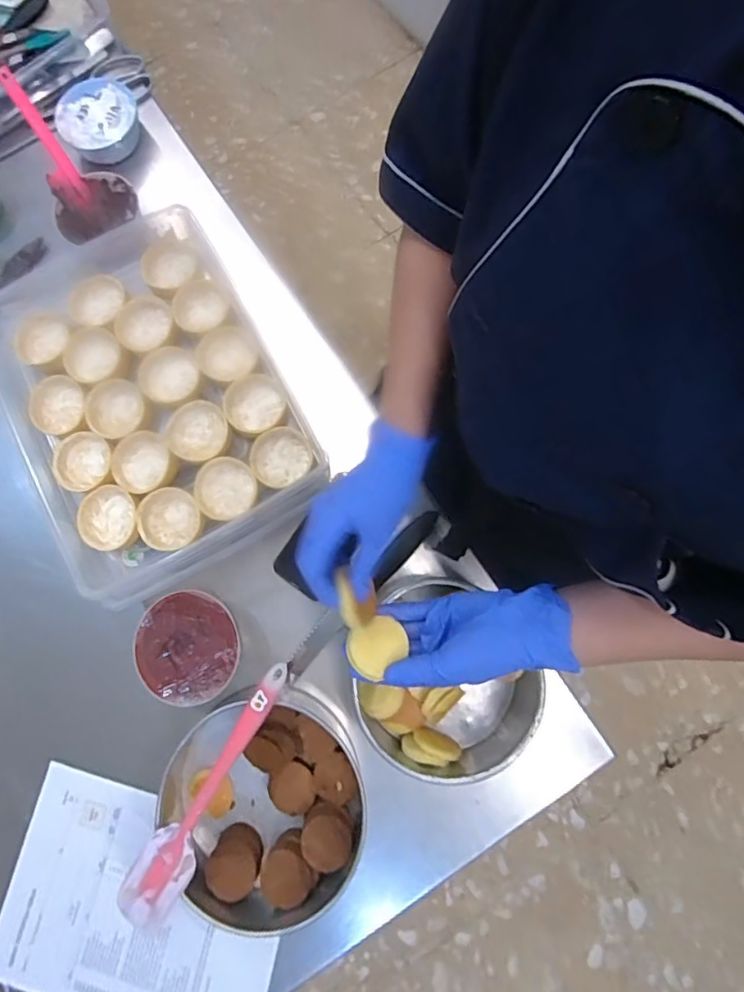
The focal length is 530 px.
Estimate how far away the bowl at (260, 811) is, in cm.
54.9
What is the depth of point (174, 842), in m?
0.503
